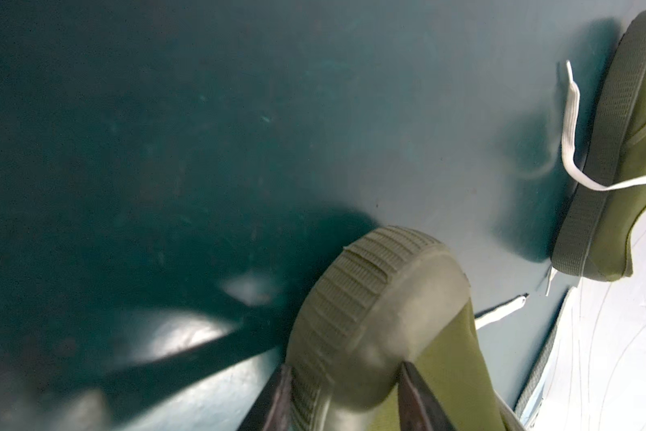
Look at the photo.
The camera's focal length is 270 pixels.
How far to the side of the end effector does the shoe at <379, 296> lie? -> Right 1.1 cm.
